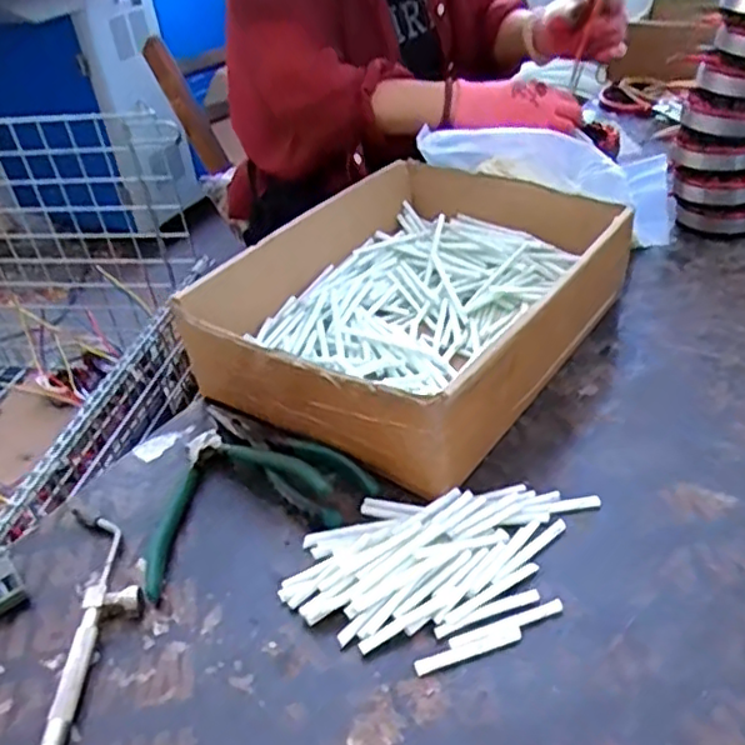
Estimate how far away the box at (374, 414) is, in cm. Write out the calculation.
Endpoints: (174, 295), (497, 444)
Physical span: about 29.9 cm
Apparent span = sqrt((497 - 174)^2 + (444 - 295)^2) = 356 px
Focal length: about 710 px
Distance = focal length * physical span / apparent span = 710 * 29.9 / 356 = 59.6 cm
